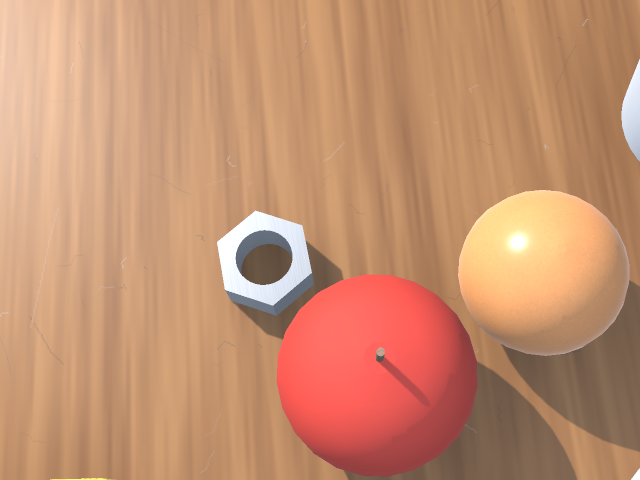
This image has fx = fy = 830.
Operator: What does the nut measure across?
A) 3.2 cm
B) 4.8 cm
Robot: A
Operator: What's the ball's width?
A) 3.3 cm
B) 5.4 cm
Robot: B
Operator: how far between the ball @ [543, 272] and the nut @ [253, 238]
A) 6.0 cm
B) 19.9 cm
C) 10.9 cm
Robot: C
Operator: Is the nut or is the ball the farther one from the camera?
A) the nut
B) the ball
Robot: A
